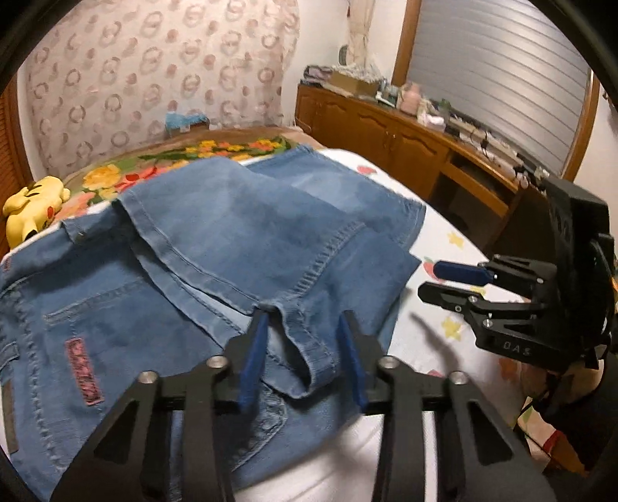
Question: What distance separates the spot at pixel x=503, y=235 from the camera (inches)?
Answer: About 28.0 in.

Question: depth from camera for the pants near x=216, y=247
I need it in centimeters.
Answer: About 17.1 cm.

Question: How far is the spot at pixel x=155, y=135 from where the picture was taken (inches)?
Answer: About 56.3 in.

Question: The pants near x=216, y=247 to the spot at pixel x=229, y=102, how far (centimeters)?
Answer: About 195.2 cm.

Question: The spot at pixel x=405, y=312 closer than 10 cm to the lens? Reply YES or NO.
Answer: NO.

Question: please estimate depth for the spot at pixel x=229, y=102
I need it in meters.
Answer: About 1.567 m.

